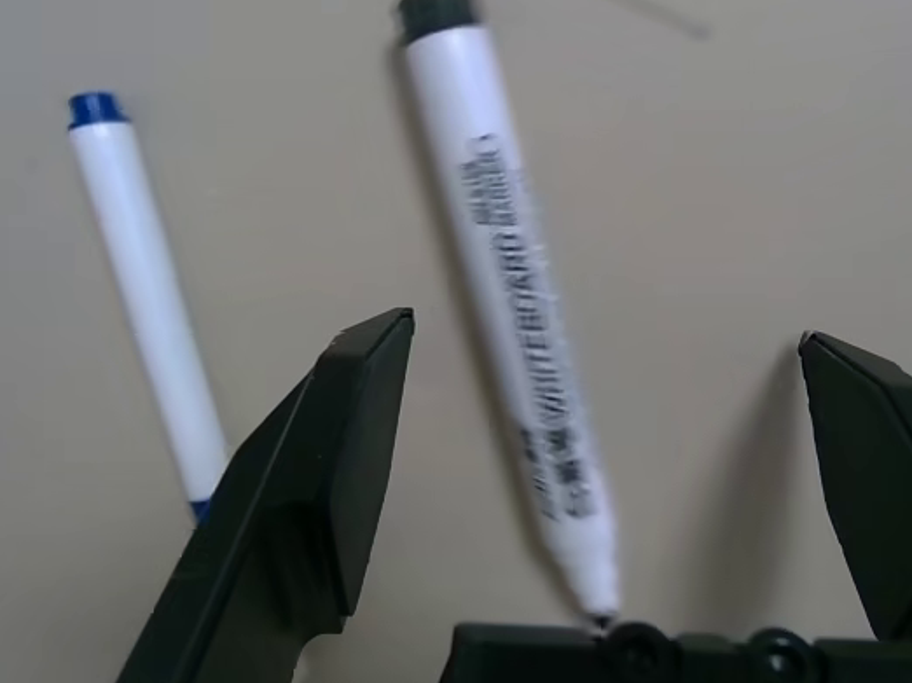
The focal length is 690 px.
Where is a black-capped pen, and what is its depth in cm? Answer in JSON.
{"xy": [500, 287], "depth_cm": 13.8}
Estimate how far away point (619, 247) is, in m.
0.148
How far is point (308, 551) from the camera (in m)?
0.081
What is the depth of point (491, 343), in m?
0.143
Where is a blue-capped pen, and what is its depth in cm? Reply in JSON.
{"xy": [147, 306], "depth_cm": 14.1}
